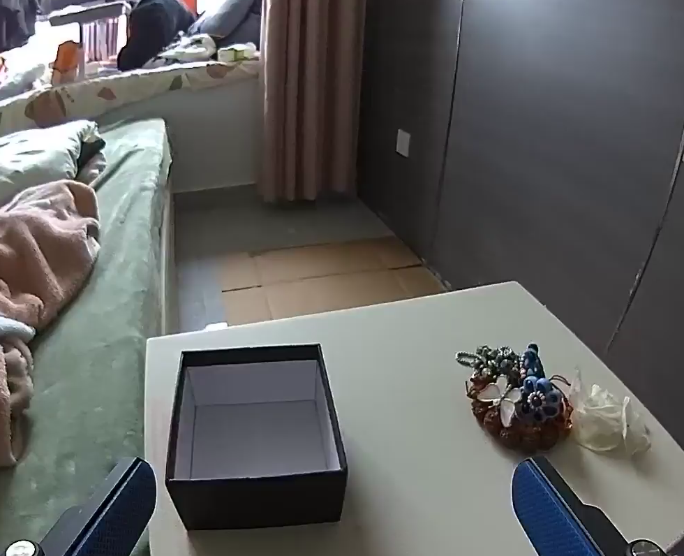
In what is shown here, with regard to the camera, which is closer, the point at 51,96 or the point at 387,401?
the point at 387,401

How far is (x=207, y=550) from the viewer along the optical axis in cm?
21.6

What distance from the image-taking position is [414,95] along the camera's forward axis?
1362 millimetres

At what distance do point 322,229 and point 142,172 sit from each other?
2.847 ft

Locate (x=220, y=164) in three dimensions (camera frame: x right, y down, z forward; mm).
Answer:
(-512, -494, 1745)

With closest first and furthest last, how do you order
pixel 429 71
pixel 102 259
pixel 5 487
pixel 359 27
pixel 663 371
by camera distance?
1. pixel 5 487
2. pixel 102 259
3. pixel 663 371
4. pixel 429 71
5. pixel 359 27

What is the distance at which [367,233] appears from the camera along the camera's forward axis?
1656mm

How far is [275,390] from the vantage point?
0.324 m

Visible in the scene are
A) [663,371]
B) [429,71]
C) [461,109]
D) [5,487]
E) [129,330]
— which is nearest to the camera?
[5,487]

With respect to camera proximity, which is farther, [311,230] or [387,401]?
[311,230]

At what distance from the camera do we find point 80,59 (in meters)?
1.386

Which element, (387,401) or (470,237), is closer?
(387,401)

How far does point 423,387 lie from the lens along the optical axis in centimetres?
35.8

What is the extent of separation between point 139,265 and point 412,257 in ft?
3.579

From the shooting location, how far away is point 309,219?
68.76 inches

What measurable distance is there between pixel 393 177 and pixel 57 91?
4.576ft

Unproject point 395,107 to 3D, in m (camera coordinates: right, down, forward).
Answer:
(0.197, -0.635, 1.496)

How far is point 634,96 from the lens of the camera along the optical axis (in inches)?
23.53

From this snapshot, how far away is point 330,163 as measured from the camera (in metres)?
1.795

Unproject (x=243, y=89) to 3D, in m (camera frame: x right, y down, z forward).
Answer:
(-0.391, -0.779, 1.603)

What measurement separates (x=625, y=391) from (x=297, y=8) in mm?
1584

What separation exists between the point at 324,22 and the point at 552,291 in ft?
4.170

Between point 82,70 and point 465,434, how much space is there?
6.243 ft
